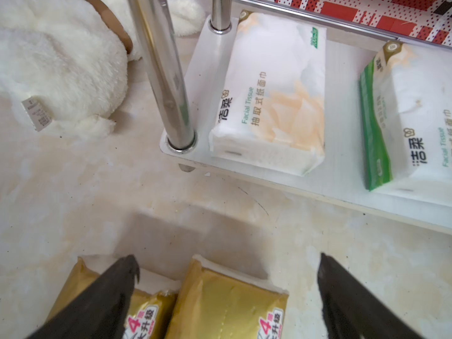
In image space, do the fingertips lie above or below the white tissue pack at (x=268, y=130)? below
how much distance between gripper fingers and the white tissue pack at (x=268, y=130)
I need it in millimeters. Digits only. 94
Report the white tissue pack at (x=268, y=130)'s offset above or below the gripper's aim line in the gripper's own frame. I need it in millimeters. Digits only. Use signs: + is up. 27
